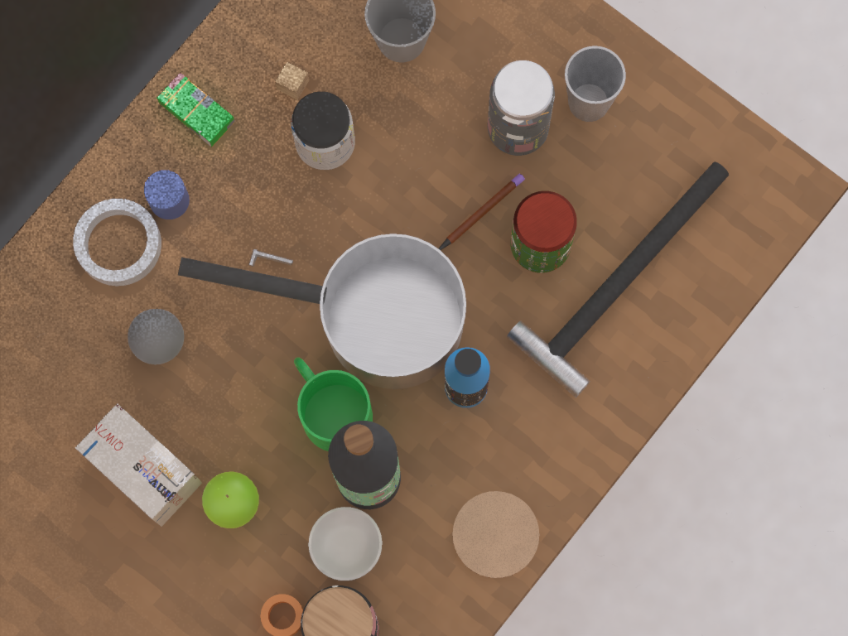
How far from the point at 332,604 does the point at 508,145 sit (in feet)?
1.970

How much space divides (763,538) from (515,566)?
797 millimetres

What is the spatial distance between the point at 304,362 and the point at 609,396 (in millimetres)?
368

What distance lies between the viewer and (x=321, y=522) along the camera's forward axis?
2.284 m

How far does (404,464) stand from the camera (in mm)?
2319

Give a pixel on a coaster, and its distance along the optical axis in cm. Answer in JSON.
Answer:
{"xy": [495, 534], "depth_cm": 229.6}

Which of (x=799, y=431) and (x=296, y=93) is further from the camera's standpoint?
(x=799, y=431)

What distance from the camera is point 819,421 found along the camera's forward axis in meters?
3.009

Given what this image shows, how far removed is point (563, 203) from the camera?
7.456 feet

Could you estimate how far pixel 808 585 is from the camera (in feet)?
9.696

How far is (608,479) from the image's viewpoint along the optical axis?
2313 millimetres

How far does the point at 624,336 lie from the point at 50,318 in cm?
69.5

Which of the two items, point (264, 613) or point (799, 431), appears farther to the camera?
point (799, 431)

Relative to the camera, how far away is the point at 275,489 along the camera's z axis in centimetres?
231.4

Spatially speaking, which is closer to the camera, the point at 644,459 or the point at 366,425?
the point at 366,425

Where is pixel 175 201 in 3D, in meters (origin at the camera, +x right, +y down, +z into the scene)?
(-0.298, -0.140, 2.340)

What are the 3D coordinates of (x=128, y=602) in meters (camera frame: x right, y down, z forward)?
(-0.346, 0.334, 2.287)

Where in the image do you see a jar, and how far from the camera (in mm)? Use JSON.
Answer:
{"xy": [323, 130], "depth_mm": 2308}

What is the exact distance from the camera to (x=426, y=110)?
7.919ft
